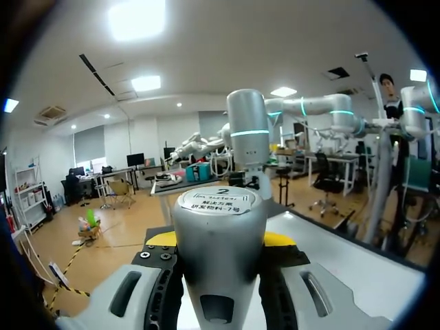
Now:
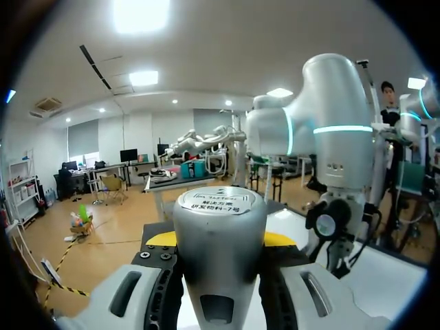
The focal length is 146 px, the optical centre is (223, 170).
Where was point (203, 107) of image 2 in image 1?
[207, 109]
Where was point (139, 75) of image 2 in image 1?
[141, 81]
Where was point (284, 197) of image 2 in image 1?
[291, 197]
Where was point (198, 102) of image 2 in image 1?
[202, 104]
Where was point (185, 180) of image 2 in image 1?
[190, 183]
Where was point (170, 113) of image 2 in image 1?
[175, 117]
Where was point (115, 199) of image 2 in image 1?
[123, 203]
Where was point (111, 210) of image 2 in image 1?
[118, 214]
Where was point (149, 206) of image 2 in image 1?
[156, 210]
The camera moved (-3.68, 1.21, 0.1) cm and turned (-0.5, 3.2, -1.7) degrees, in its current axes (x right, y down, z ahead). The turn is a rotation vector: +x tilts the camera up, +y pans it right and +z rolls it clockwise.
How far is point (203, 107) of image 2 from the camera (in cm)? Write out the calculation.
In image 1: (207, 109)
Lens distortion: too large to triangulate
Estimated depth ≈ 484.2 cm
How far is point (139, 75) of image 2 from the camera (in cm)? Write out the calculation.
In image 1: (141, 81)
Lens distortion: too large to triangulate
Estimated depth ≈ 202.1 cm
